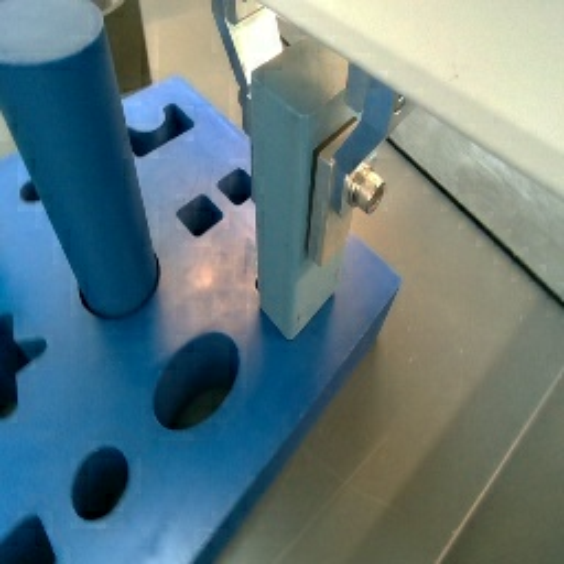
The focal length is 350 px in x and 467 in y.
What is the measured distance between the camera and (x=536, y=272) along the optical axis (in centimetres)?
28.1

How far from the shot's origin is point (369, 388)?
22.7 centimetres

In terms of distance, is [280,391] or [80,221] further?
[280,391]

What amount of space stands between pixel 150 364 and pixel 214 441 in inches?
1.72

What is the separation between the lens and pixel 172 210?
0.718 ft

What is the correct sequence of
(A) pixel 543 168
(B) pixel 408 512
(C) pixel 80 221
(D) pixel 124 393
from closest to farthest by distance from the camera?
(A) pixel 543 168, (C) pixel 80 221, (D) pixel 124 393, (B) pixel 408 512

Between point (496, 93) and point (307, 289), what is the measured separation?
108 mm

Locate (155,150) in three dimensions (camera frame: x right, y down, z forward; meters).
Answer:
(-0.085, -0.071, 0.245)

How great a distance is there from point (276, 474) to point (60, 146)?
15.7 cm

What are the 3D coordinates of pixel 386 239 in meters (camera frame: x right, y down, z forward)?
(0.095, -0.029, 0.294)

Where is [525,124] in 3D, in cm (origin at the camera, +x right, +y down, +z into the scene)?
(4.5, -2.2, 6.2)

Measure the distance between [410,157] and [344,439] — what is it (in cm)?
23.4

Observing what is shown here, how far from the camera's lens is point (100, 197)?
13.8 centimetres

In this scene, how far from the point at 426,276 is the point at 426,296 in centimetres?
1.6

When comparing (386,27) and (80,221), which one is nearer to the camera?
(386,27)

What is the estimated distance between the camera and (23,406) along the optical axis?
15.4 centimetres

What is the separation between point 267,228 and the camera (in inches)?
5.80

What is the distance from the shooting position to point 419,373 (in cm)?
23.5

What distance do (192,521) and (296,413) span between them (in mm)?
56

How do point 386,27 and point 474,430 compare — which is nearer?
point 386,27

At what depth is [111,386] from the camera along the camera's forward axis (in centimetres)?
16.2

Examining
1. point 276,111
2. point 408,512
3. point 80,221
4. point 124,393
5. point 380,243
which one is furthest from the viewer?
point 380,243

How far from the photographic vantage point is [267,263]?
15.9 centimetres
